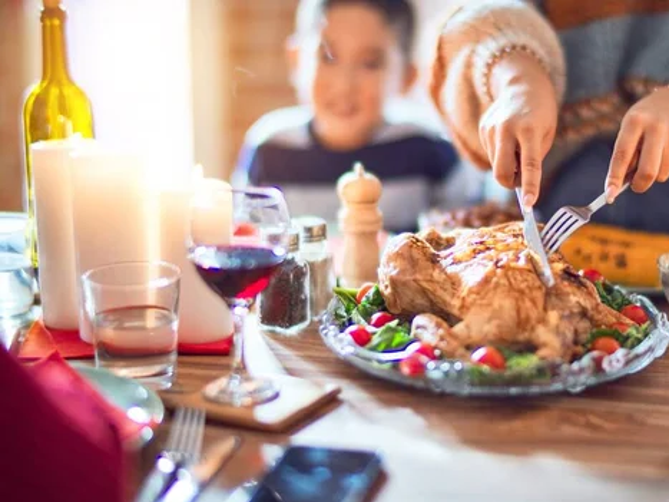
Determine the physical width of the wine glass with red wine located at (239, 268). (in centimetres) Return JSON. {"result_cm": 8.0}
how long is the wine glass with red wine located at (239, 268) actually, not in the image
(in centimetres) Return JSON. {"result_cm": 19.5}
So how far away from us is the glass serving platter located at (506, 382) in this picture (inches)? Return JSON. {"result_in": 47.3}
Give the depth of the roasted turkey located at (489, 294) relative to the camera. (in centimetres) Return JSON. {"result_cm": 128.7}
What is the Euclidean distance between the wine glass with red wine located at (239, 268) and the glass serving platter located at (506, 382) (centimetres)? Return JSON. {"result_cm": 26.1}
